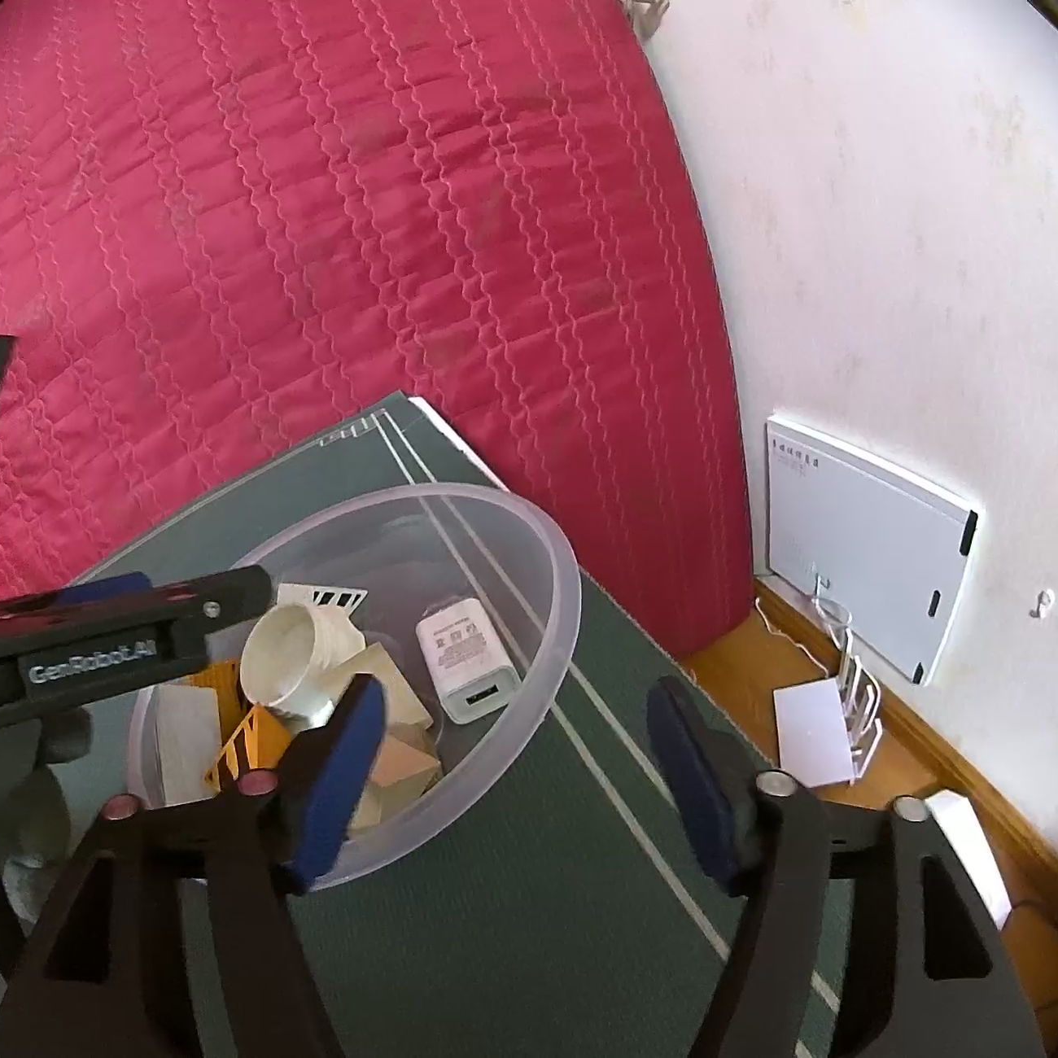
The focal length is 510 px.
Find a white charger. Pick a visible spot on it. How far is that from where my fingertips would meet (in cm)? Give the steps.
Where the fingertips would meet: pixel (517, 690), depth ≈ 12.9 cm
White charger: pixel (469, 662), depth ≈ 18.0 cm
Forward = object depth - fingertip depth = 18.0 - 12.9 = 5.1 cm
Right of the fingertips ≈ -1.7 cm
Down from the fingertips ≈ 0.4 cm
Total distance = √(forward² + right² + down²) = √(5.1² + (-1.7)² + 0.4²) = 5.4 cm
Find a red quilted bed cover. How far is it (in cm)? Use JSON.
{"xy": [233, 222], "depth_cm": 42.2}
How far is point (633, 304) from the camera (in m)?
0.628
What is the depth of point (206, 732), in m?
0.177
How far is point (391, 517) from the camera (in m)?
0.285
